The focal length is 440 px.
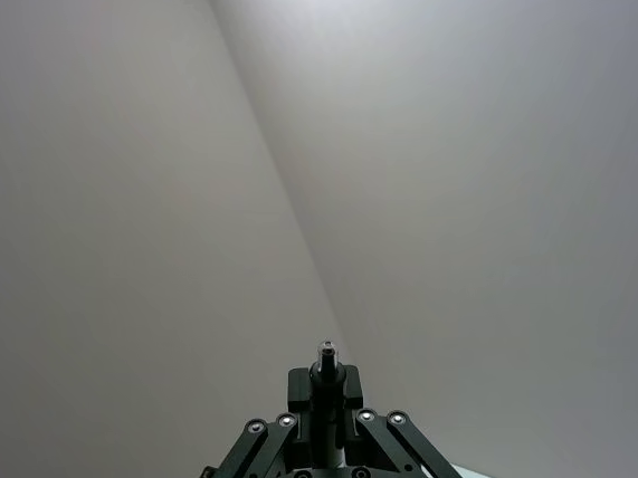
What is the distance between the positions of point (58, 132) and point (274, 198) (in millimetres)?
388

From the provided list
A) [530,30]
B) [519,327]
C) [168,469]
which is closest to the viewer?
[530,30]

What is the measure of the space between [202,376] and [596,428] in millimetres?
579

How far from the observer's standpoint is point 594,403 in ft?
1.60

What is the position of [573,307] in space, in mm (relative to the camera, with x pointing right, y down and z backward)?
(274, 74, -473)

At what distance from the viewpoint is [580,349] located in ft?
1.58

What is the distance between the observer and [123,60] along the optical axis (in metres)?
0.76

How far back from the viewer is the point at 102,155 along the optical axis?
720 mm

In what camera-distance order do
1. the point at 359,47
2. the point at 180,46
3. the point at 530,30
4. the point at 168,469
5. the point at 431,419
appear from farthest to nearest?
the point at 180,46 > the point at 431,419 > the point at 168,469 > the point at 359,47 > the point at 530,30

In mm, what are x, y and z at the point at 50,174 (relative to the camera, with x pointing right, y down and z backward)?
(-417, -100, -675)

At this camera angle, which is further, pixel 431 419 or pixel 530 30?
pixel 431 419

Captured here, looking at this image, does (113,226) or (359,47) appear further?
(113,226)

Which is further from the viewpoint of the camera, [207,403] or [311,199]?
[311,199]

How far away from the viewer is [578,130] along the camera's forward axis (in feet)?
1.35

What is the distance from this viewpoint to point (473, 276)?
581mm

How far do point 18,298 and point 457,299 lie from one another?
634 millimetres

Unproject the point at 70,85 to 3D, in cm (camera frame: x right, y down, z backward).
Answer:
(-40.4, -25.0, -71.0)

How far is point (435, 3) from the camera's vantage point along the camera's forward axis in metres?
0.50

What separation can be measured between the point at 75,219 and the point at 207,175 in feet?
0.77

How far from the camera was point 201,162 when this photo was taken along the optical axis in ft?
2.67

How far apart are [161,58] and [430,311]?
64.7cm

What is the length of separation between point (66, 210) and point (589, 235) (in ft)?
2.32

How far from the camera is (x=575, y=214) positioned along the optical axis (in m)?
0.44
